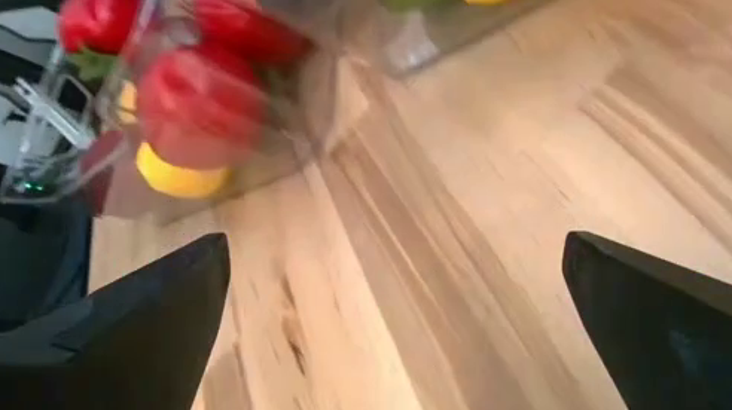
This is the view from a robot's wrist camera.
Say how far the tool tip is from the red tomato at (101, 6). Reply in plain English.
Distance from the claw tips to the red tomato at (101, 6) is estimated at 32.2 centimeters.

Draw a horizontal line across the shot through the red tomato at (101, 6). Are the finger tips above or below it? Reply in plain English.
In the shot, the finger tips are below the red tomato at (101, 6).

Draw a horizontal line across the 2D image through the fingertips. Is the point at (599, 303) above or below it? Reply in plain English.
The point at (599, 303) appears below the fingertips in the 2D image.

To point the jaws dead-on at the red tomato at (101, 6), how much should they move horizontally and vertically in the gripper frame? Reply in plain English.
The sideways and vertical offset from the gripper's axis to the red tomato at (101, 6) is 19.0 centimeters to the left and 4.7 centimeters up.

